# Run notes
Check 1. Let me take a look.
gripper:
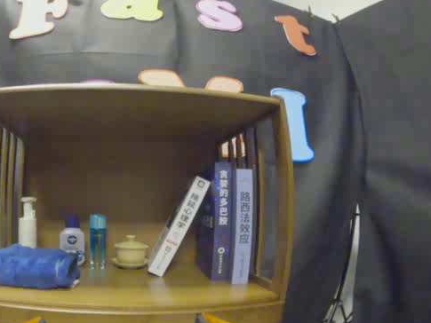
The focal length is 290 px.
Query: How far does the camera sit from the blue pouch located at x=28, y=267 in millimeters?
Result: 362
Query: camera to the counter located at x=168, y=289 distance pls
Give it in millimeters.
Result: 460
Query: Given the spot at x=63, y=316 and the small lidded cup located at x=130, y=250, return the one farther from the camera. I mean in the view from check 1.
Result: small lidded cup located at x=130, y=250
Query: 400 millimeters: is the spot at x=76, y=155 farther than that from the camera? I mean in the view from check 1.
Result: yes
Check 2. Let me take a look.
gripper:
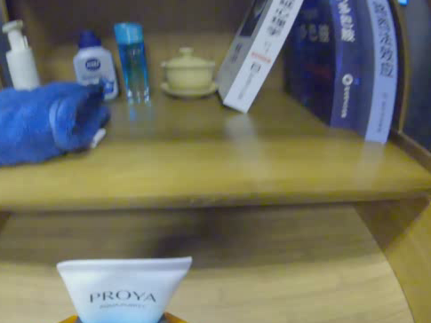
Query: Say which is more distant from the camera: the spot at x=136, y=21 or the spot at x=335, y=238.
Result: spot at x=136, y=21
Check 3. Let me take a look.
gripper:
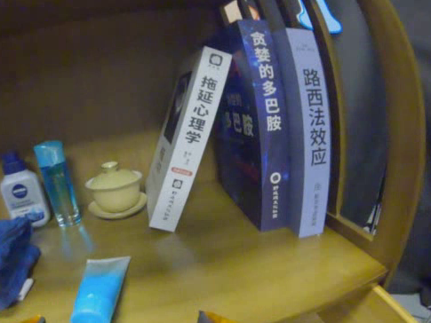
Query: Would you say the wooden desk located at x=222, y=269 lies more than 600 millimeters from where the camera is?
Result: no
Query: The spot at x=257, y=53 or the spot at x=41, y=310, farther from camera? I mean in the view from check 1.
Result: spot at x=257, y=53
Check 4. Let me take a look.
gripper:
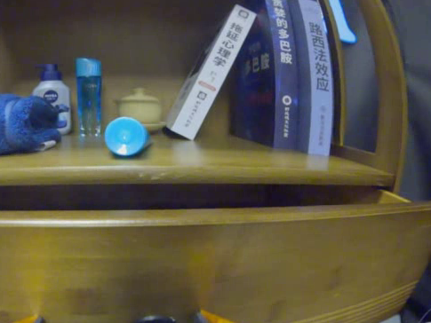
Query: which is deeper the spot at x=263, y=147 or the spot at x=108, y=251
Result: spot at x=263, y=147
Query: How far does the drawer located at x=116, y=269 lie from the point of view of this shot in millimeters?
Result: 118
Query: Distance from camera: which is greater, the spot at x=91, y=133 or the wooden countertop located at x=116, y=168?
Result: spot at x=91, y=133
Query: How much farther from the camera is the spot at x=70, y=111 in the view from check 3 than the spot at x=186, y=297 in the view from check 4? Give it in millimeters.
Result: 288
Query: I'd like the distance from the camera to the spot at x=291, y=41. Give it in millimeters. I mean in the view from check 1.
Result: 1247
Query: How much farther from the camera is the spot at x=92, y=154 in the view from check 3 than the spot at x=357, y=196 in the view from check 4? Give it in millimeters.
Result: 170
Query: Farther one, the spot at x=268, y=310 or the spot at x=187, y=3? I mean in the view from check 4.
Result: spot at x=187, y=3
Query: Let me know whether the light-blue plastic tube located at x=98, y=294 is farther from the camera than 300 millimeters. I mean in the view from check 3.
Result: no
